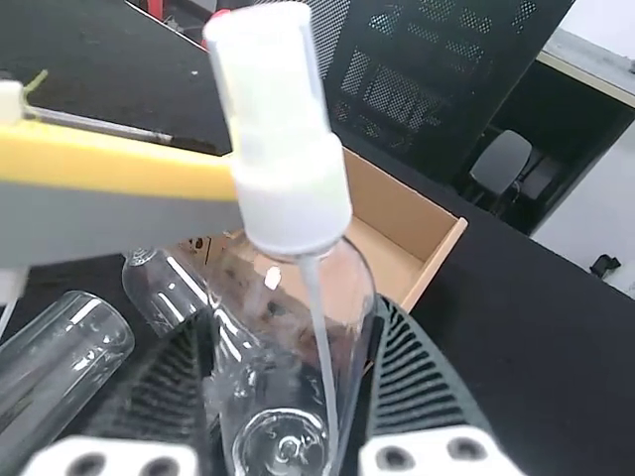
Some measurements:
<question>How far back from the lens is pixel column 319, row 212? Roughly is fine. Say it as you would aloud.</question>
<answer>Nine centimetres.</answer>
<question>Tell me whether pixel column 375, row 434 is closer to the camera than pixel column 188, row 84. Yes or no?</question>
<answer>Yes.</answer>
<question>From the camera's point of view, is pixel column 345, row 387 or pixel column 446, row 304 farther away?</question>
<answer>Pixel column 446, row 304.</answer>
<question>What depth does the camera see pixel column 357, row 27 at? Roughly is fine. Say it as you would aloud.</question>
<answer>Sixty-two centimetres.</answer>
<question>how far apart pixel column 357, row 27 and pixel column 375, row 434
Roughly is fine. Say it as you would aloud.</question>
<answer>Sixty-three centimetres.</answer>
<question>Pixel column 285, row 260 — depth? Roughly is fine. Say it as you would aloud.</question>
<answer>Ten centimetres.</answer>
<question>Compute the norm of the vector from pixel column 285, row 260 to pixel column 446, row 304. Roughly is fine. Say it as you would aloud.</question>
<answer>Twenty-six centimetres.</answer>
